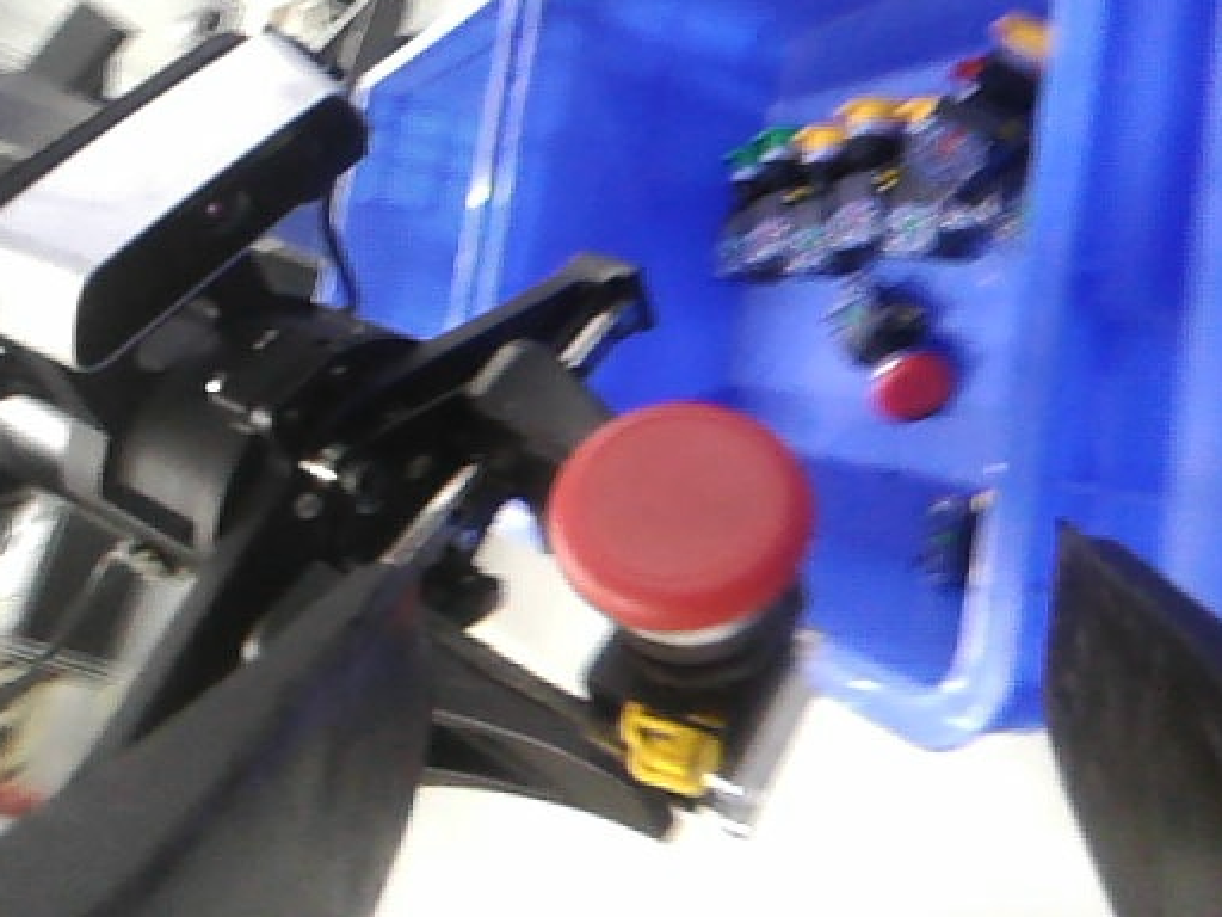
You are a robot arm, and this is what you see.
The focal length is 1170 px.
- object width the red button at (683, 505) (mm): 38
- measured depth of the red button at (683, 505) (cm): 16.8
